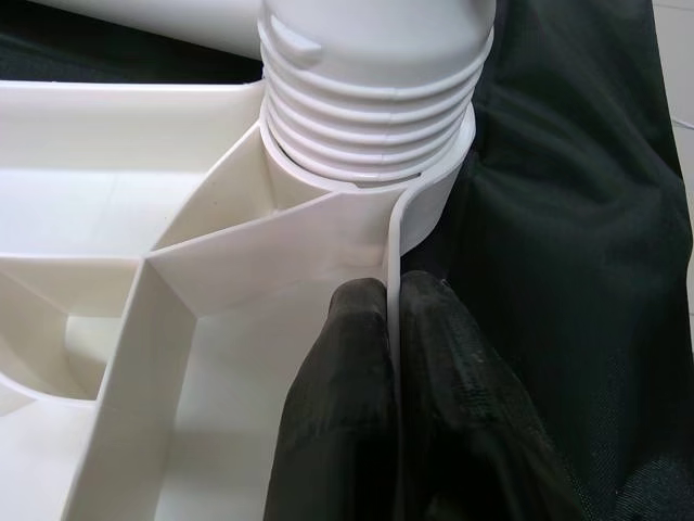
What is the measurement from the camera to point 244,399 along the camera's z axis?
0.418 feet

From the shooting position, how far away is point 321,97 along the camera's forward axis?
0.093 metres

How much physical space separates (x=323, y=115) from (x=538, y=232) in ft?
0.255

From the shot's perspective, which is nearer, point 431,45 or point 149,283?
point 431,45

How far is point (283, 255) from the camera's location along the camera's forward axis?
0.126 meters

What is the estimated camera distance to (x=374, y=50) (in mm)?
84

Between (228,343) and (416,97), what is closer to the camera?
(416,97)

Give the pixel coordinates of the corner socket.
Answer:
[434, 207]

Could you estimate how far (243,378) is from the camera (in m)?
0.130

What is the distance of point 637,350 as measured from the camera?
0.120 metres

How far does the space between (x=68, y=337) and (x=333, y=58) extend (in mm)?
117

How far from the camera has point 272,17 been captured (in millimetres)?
87

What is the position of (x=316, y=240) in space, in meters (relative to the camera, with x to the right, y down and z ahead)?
(-0.010, -0.006, 0.125)

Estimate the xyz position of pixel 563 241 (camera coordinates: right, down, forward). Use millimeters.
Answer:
(63, -6, 134)

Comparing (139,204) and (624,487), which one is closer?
(624,487)

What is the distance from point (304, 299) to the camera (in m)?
0.139

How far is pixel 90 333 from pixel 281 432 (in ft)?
0.337
